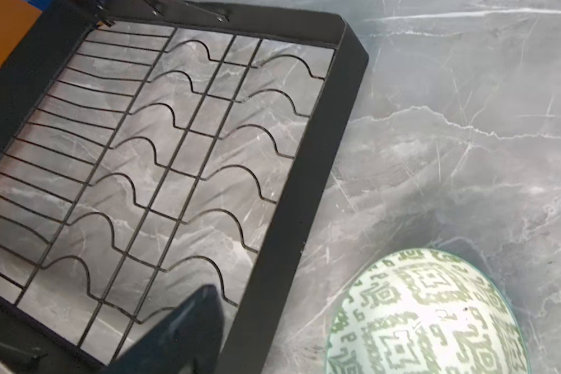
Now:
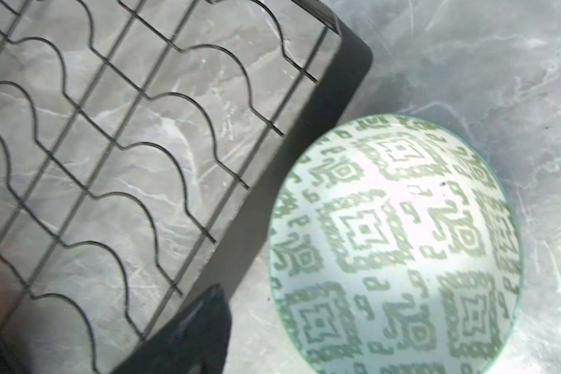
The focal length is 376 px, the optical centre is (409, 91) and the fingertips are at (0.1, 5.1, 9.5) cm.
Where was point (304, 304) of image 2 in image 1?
out of view
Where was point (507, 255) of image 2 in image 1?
[519, 373]
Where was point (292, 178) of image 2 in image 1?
[347, 299]
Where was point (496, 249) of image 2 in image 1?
[510, 369]
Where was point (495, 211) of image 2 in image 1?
[508, 334]
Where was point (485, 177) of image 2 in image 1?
[499, 303]
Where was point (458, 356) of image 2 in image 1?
out of view
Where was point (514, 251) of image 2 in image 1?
[524, 370]
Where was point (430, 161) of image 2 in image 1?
[455, 288]
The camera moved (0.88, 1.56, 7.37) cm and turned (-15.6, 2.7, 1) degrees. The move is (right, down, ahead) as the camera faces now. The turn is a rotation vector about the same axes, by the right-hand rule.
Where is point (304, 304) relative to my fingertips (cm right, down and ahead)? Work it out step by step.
In image 1: out of view, so can't triangulate
Estimated depth: about 17.8 cm
Right of the camera: about -5.0 cm
Down from the camera: about 9.4 cm
From the fingertips = (right, down, depth) - fingertips = (-5.0, 9.4, 17.8) - (0.1, 5.1, 9.5) = (-5.1, 4.3, 8.3) cm
Between the fingers? no
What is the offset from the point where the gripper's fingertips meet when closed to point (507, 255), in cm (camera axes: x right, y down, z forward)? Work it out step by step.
In image 1: (519, 373)
Lens distortion: small, but non-square pixels can throw off triangulation
Estimated depth: about 16.3 cm
Right of the camera: about 4.3 cm
Down from the camera: about 6.6 cm
From the fingertips = (right, down, depth) - fingertips = (4.3, 6.6, 16.3) - (0.1, 5.1, 9.5) = (4.2, 1.5, 6.8) cm
Between the fingers? no
